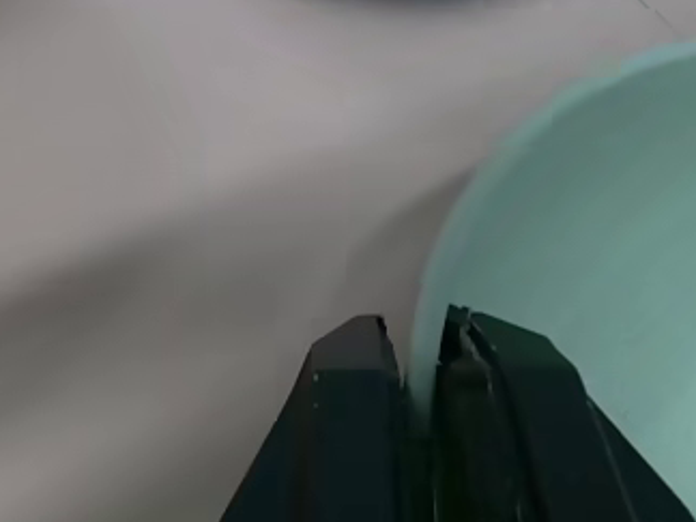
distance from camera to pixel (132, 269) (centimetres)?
13.7
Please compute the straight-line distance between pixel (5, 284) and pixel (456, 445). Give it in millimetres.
85
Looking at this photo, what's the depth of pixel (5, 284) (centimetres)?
13.0
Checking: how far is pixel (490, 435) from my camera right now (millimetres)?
72
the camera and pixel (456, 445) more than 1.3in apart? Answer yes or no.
yes
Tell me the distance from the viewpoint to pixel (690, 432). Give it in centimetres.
13.5
